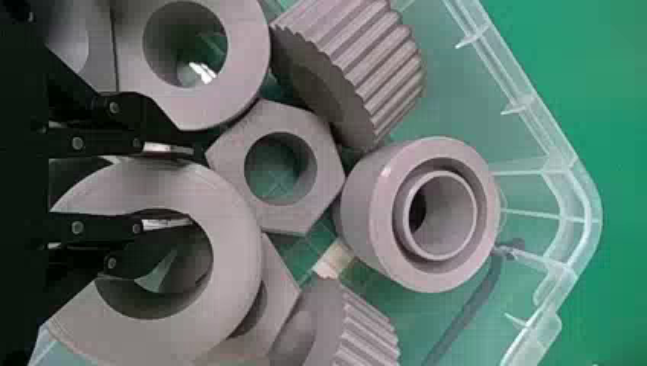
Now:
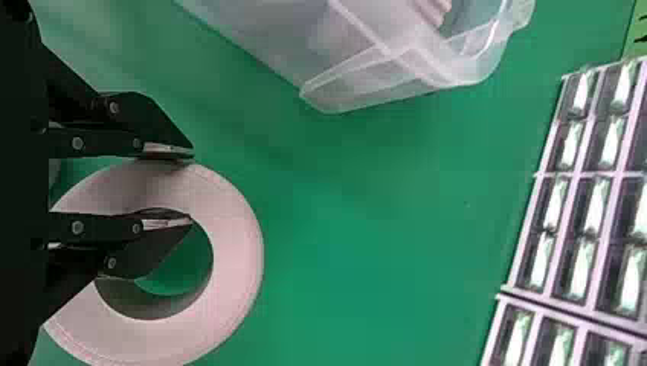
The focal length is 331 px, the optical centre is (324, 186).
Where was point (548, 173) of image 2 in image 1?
out of view
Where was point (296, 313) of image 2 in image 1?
out of view
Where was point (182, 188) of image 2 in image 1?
moved
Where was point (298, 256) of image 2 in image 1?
out of view
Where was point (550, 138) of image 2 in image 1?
out of view
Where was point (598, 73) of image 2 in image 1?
out of view
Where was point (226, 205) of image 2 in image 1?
moved
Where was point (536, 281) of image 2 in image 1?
out of view
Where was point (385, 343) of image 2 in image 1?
out of view
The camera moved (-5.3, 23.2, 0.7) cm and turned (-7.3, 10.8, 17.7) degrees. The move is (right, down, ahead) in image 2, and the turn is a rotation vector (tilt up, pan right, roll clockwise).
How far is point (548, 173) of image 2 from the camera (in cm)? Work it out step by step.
Match in image 1: out of view, so can't triangulate
Depth ≈ 43.5 cm
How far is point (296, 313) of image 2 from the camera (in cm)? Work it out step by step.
Match in image 1: out of view, so can't triangulate
Depth ≈ 28.0 cm
